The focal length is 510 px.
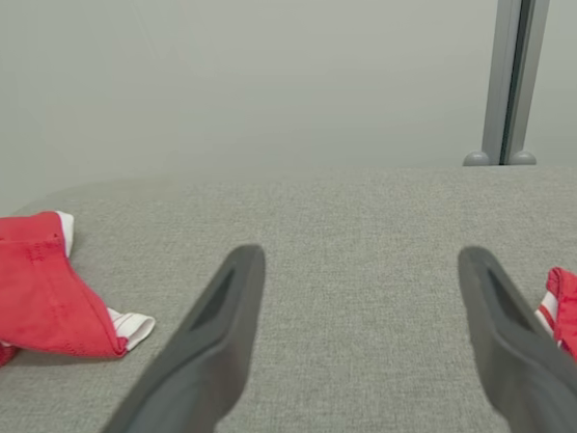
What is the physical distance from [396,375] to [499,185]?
0.23 meters

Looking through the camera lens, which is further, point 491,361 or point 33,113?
point 33,113

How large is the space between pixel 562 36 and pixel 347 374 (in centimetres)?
61.0

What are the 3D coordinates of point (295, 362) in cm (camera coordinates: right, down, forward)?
(0.4, 7.6, 26.4)

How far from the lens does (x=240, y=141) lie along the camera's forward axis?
0.81m

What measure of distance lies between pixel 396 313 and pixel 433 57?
1.666 feet

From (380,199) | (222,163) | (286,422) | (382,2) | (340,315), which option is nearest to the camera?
(286,422)

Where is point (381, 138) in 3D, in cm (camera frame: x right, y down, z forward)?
(14.2, -11.9, 76.2)

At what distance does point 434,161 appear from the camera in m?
0.77

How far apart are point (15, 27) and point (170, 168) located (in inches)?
11.04

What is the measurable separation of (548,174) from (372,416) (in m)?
0.30

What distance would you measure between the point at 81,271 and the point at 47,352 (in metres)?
0.08

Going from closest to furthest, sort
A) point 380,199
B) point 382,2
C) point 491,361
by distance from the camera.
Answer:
point 491,361 < point 380,199 < point 382,2

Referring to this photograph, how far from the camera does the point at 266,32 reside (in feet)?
2.33

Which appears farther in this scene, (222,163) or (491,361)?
(222,163)

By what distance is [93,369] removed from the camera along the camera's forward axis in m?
0.28

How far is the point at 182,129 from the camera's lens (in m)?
0.81

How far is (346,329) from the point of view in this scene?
27.9 cm

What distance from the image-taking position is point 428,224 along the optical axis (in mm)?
361

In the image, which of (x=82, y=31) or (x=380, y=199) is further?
(x=82, y=31)

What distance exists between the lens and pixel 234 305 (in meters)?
0.09

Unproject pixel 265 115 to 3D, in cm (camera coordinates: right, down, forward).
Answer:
(-3.3, -15.1, 77.6)

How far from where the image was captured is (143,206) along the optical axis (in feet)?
1.48
